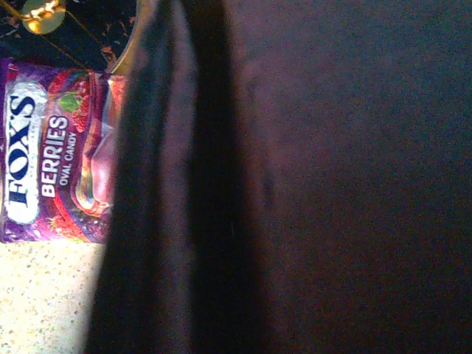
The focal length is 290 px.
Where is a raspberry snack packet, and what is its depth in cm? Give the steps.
Position in the image: (61, 112)
Edges: (63, 68), (63, 238)
Size in pixels = 238 − 68 = 170 px
Real size ≈ 11.6 cm
Distance = focal length × real size / size in pixels = 290 × 11.6 / 170 = 19.8 cm
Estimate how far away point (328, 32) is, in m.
0.191
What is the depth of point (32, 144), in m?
0.188
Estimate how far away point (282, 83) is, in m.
0.191
